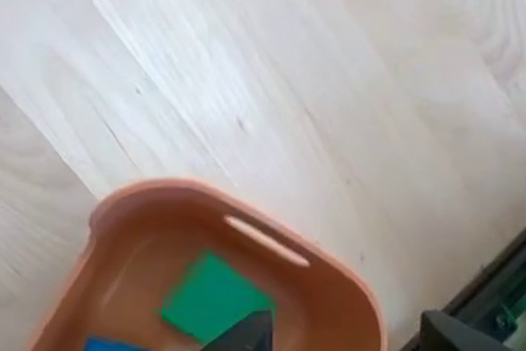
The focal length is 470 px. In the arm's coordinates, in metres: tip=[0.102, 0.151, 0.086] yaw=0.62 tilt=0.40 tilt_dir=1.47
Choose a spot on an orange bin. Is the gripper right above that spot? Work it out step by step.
Orange bin: pixel (334, 310)
Spot straight below the gripper: (269, 275)
Gap right in the image ≈ 0.022 m
Gap up in the image ≈ -0.012 m
Image right, in the arm's axes = (cos(yaw), sin(yaw)) = (cos(0.62), sin(0.62)) = (0.814, 0.581)
Image up, in the arm's axes = (-sin(yaw), cos(yaw)) = (-0.581, 0.814)
Move = gap right * image right + gap up * image up = 0.022 * (0.814, 0.581) + (-0.012) * (-0.581, 0.814) = (0.025, 0.003) m
New position = tip + move = (0.102, 0.151) + (0.025, 0.003) = (0.127, 0.154) m
Distance to move = sqrt(0.025^2 + 0.003^2) = 0.025 m
Lined up (within 0.02 m)? 0.025 >= 0.02, so no
